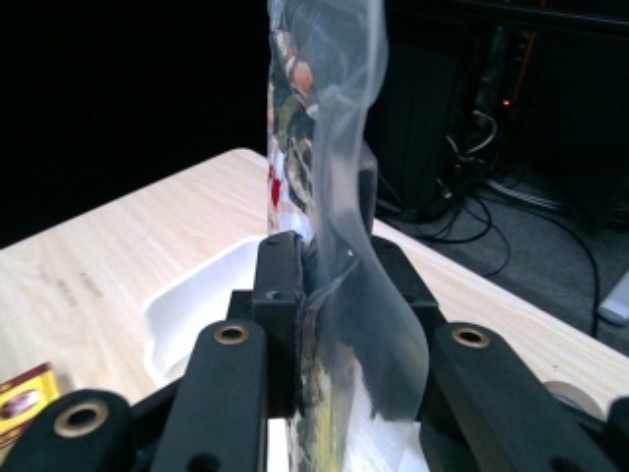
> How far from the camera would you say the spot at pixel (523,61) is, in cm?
Its depth is about 155.5 centimetres.
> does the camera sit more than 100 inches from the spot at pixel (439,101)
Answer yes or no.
no
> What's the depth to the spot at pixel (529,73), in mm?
The camera is 1569 millimetres from the spot at pixel (529,73).
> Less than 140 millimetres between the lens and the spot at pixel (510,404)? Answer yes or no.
yes
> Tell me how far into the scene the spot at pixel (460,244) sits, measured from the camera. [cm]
Roughly 150.3 centimetres from the viewpoint.
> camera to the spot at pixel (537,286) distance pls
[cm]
Its depth is about 135.1 centimetres.
